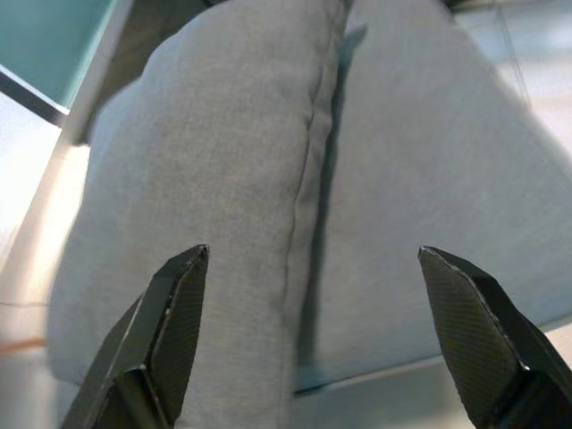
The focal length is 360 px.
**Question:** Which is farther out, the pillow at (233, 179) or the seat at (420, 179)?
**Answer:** the seat

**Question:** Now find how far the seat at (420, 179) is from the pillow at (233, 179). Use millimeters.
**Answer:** about 148 mm

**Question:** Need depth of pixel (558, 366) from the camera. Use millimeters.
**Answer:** about 67 mm

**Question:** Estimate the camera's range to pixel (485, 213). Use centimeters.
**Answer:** about 25.3 cm

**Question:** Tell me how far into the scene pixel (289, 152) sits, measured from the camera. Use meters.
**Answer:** about 0.250 m

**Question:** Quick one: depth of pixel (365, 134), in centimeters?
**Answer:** about 32.3 cm

